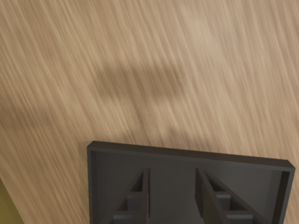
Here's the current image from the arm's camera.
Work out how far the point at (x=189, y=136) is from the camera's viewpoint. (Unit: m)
0.269 meters
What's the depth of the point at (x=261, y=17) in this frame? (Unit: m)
0.226 meters
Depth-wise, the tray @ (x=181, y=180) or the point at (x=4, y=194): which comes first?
The tray @ (x=181, y=180)
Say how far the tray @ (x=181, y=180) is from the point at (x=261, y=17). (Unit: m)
0.203 meters
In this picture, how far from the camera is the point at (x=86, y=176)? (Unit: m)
0.306 meters
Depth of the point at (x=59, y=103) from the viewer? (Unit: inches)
11.2 inches
